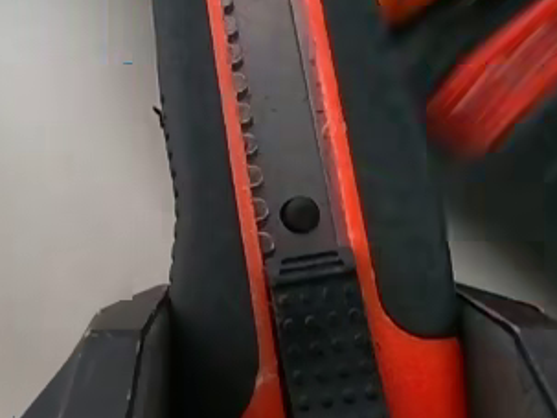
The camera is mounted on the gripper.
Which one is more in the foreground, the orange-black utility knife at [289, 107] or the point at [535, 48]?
The orange-black utility knife at [289, 107].
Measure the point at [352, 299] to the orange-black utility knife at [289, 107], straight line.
2.7 centimetres.
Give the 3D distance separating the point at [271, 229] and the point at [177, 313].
1.6 centimetres.
